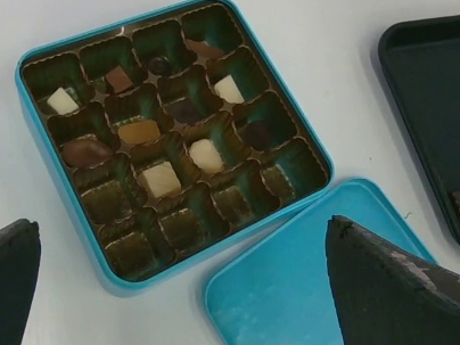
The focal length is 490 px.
Rotating the image by a half turn, which half holds the teal box at <134, 72>, right or left? Right
Is the teal box at <134, 72> closer to the image's right edge than to its left edge? No
